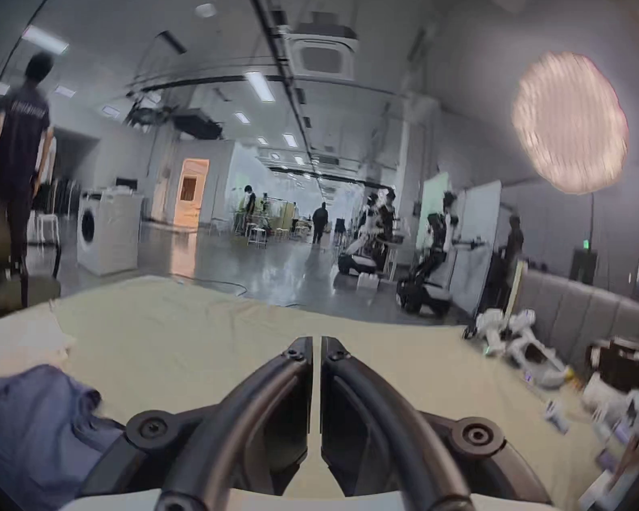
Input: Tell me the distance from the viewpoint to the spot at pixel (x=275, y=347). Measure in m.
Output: 0.649 meters
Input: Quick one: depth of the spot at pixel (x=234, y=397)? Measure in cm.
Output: 6.3 centimeters
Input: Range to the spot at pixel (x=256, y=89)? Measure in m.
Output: 3.726 meters
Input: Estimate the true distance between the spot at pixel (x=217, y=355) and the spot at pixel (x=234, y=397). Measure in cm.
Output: 57.8 centimeters
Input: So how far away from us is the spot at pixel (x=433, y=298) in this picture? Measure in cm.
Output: 243.3 centimeters
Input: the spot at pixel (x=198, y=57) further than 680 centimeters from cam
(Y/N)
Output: N
